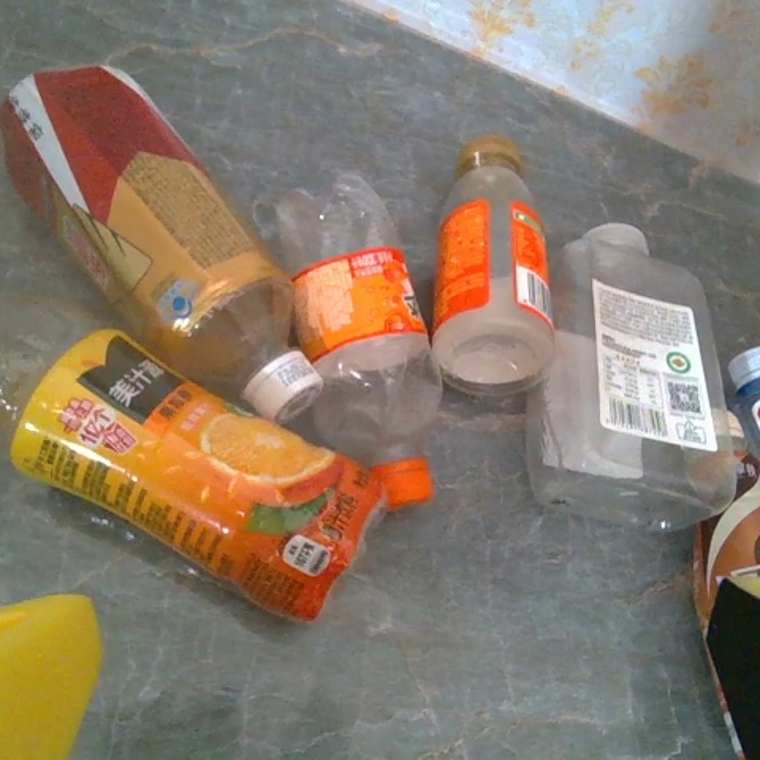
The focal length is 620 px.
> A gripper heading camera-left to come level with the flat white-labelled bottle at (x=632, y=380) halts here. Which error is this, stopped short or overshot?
overshot
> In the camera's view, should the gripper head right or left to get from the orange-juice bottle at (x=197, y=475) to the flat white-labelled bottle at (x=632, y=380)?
right
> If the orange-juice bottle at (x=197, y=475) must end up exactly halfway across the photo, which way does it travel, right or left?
right
